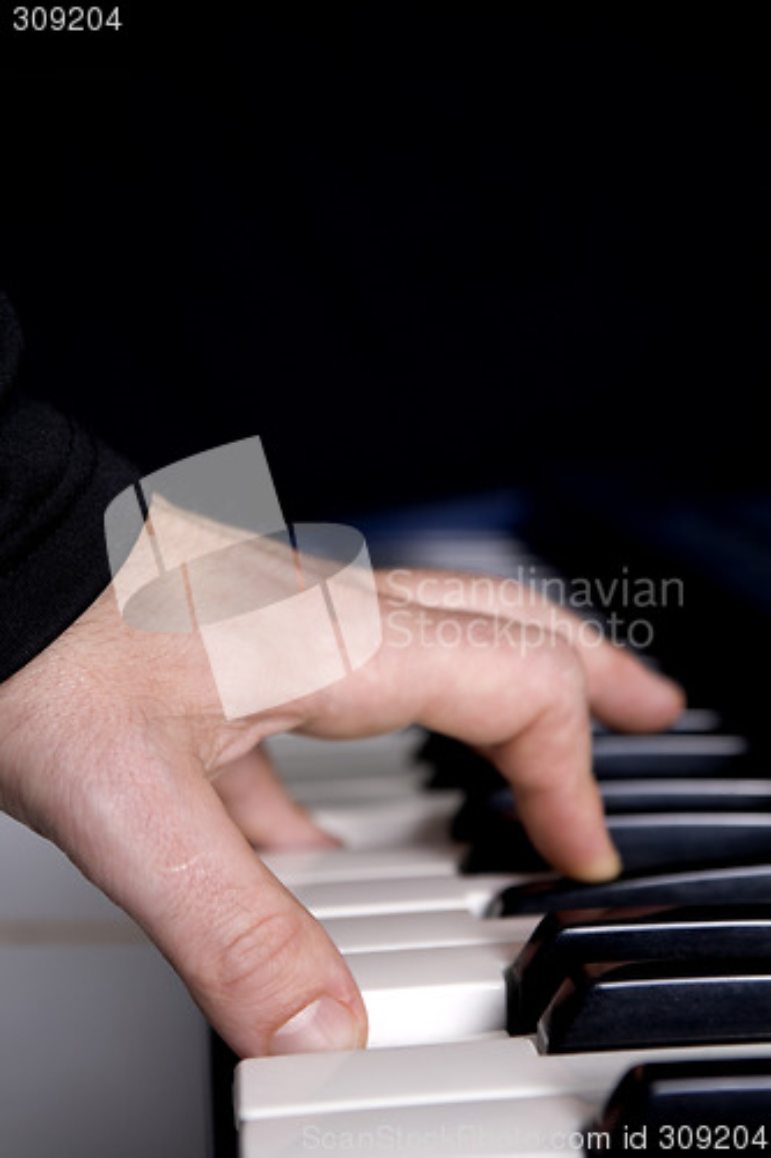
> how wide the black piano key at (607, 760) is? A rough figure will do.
~0.01 m.
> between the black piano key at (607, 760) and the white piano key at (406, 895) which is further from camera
The black piano key.
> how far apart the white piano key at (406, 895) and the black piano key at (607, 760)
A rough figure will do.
~0.09 m.
